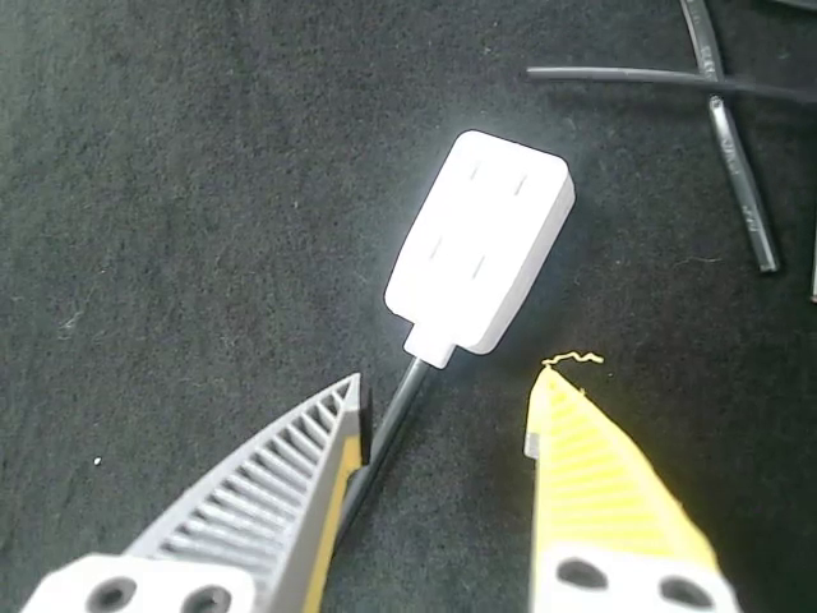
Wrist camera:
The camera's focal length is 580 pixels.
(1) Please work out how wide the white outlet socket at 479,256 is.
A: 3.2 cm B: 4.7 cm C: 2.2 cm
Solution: A
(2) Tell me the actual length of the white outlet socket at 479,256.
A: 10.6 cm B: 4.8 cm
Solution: B
